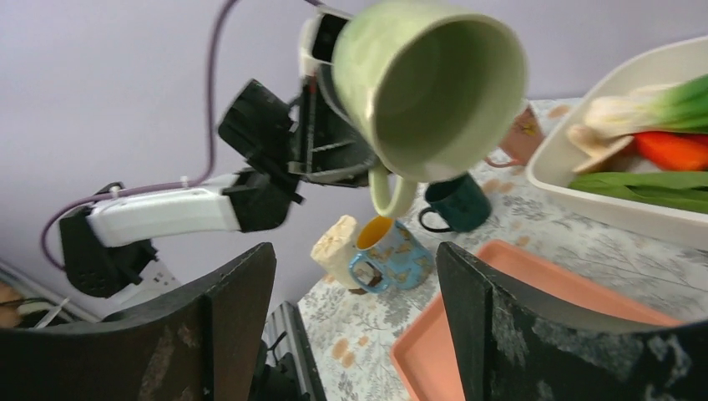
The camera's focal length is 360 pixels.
The point at (x=459, y=128) is at a depth of 22.4 cm.
The vector from the point at (x=498, y=170) to the point at (x=283, y=19) has a length of 55.6 cm.
The camera is separated from the point at (x=367, y=331) by 62.1 cm.
From where the picture was taken, the point at (x=160, y=23) is about 71.7 cm away.
From where the picture was taken, the point at (x=299, y=30) is about 79.6 cm away.
The scene depth at the point at (x=498, y=170) is 69.4 cm.
